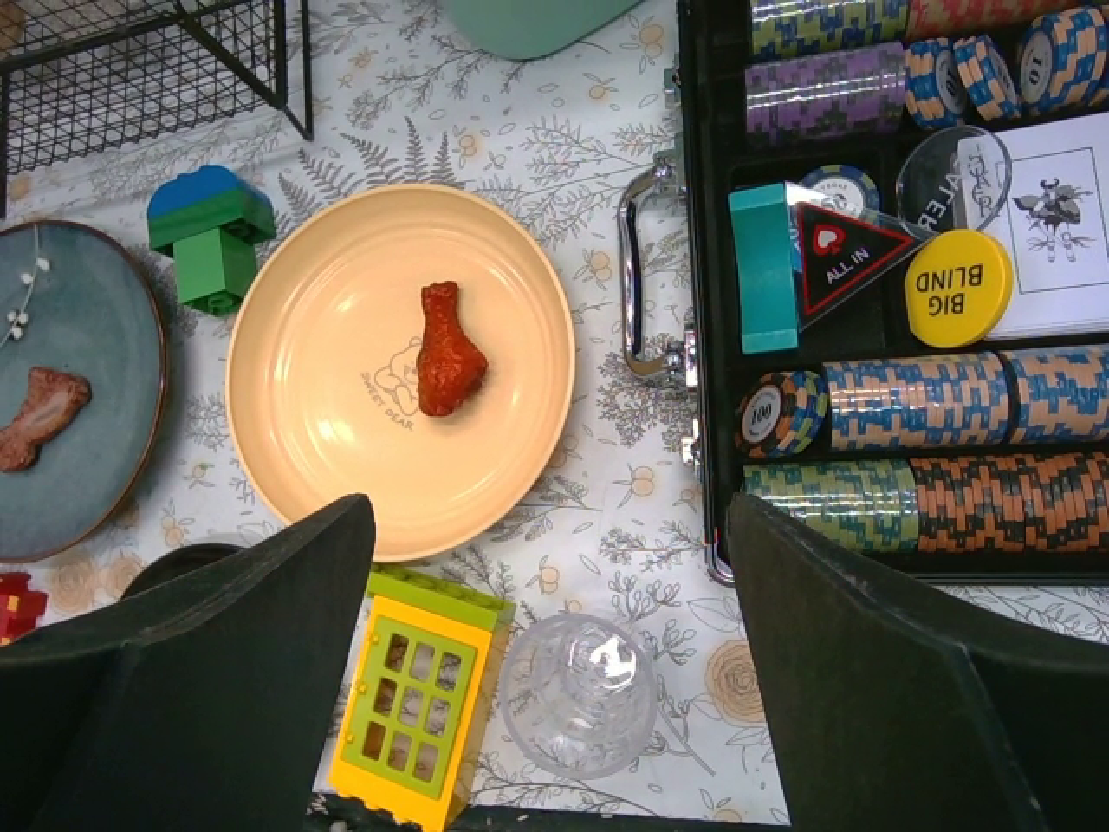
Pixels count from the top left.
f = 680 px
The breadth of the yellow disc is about 0.044 meters.
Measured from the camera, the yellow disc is 0.283 meters away.
